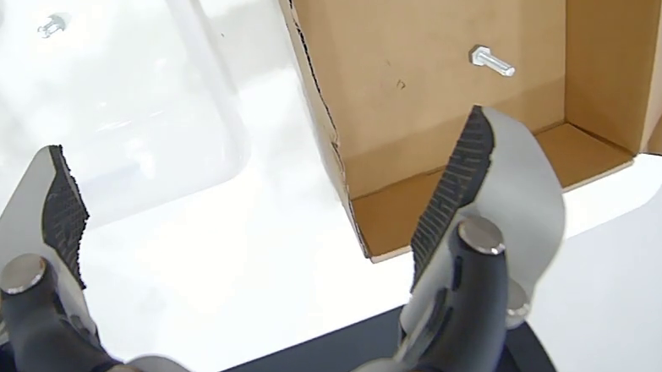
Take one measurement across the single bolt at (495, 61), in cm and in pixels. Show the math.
Real span ≈ 3.7 cm
Opposite edges: (469, 52), (515, 69)
Span in the image = √((515 − 469)² + (69 − 52)²) = 49 px
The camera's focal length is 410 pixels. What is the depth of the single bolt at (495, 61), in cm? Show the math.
Distance from the camera = focal length × real span ÷ span in the image = 410 × 3.7 ÷ 49 = 31.0 cm
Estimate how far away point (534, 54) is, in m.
0.306
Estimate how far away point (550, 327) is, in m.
1.799
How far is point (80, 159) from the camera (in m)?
0.298
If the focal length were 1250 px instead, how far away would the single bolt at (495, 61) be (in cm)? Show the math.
Distance from the camera = focal length × real span ÷ span in the image = 1250 × 3.7 ÷ 49 = 94.4 cm
